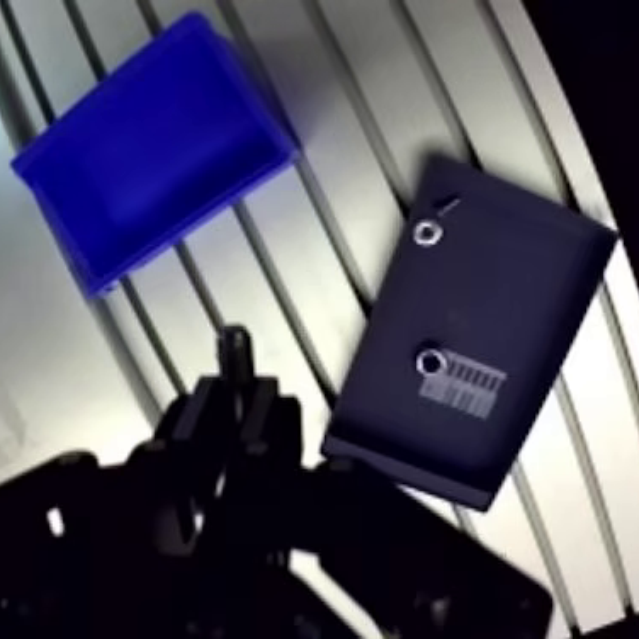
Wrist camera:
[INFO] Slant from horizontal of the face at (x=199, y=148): 2 degrees
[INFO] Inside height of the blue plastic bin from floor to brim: 2.7 inches
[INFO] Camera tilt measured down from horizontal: 74 degrees
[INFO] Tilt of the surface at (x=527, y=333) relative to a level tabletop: 2 degrees
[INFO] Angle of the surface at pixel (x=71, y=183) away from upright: 29 degrees
